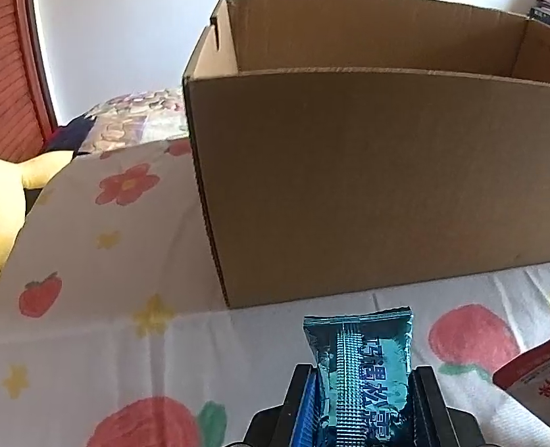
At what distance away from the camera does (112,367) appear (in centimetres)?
17.7

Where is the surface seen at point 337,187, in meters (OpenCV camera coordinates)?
(0.024, -0.014, 0.153)

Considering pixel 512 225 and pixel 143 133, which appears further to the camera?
pixel 143 133

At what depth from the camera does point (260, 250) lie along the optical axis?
17.2cm

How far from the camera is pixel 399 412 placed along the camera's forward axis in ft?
0.306

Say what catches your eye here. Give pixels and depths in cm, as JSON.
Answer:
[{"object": "teal snack packet", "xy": [361, 399], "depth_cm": 9.9}, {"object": "cardboard box", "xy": [433, 183], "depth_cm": 15.5}]

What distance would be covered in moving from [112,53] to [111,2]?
25.2 centimetres

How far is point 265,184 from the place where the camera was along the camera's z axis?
0.150 meters

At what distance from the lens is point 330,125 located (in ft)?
0.442

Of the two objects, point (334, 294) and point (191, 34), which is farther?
point (191, 34)

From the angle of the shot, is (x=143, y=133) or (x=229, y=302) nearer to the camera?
(x=229, y=302)

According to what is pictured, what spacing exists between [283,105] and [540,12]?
2.062 metres

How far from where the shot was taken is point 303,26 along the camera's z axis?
31.2cm

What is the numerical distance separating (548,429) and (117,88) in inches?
80.52

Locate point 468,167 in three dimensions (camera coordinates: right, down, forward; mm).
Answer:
(77, -24, 151)

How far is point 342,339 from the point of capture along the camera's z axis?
11.6 centimetres

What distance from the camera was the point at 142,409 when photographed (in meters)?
0.159

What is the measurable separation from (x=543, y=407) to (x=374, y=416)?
8.7 cm
